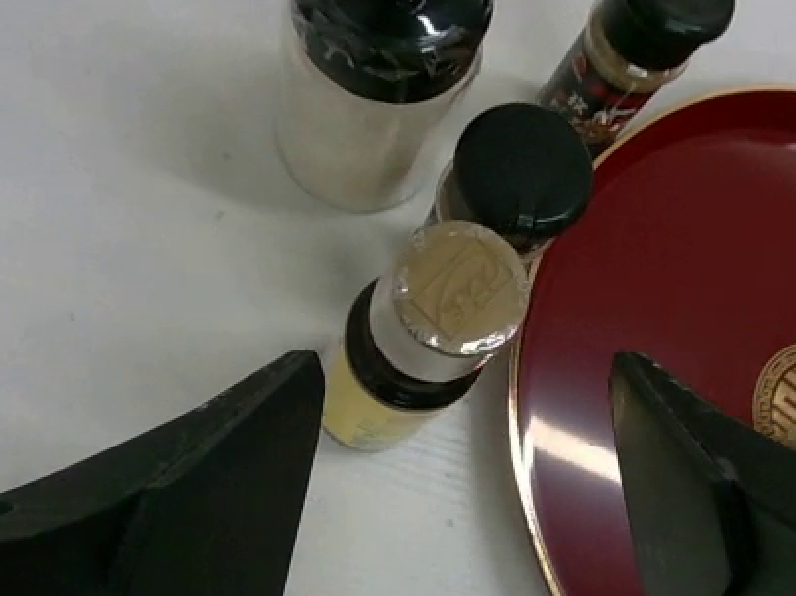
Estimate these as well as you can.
Q: Along the gripper's pointing direction, would the dark bottle at <391, 0> lie beyond a 0.2 metres advance?
A: nope
Q: Is the dark bottle at <391, 0> further left than the gripper is?
A: yep
